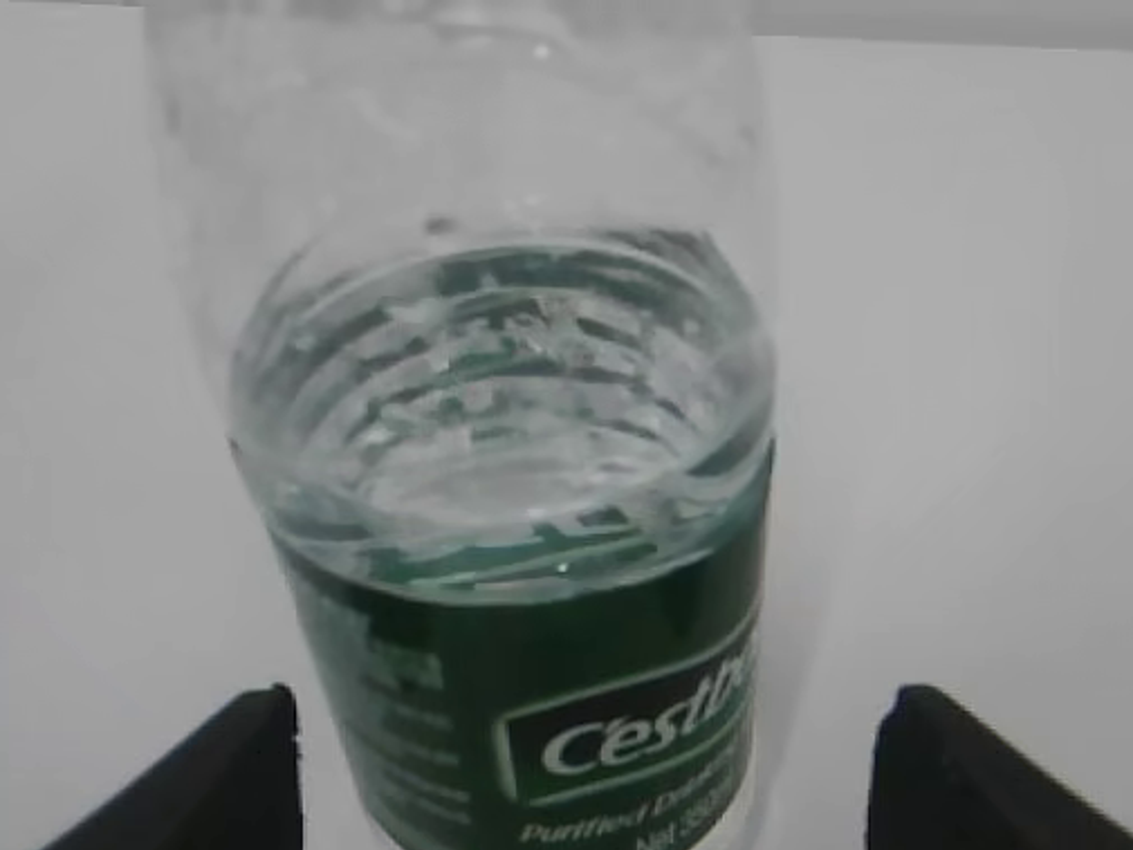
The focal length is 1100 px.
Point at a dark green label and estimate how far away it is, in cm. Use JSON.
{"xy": [546, 750], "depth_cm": 11.9}
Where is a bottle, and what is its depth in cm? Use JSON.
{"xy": [461, 537], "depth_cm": 10.5}
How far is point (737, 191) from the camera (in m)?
0.33
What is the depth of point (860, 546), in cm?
21.8
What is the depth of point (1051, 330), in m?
0.26
